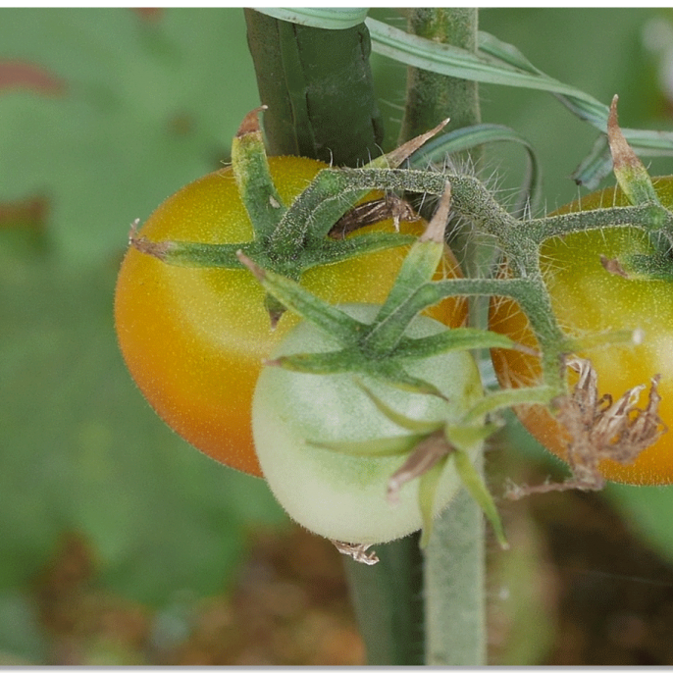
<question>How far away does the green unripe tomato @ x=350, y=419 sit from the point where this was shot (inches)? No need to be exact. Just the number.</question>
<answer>9</answer>
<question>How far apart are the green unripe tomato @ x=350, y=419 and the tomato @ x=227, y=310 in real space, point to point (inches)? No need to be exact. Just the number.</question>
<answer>2</answer>
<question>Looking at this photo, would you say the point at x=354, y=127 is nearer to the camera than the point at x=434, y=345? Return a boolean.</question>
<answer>false</answer>
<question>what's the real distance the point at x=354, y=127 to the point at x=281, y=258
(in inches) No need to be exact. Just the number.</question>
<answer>2</answer>
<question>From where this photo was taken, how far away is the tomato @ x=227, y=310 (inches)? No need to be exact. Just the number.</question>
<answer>10</answer>
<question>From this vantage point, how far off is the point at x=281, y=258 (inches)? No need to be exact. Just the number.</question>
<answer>10</answer>
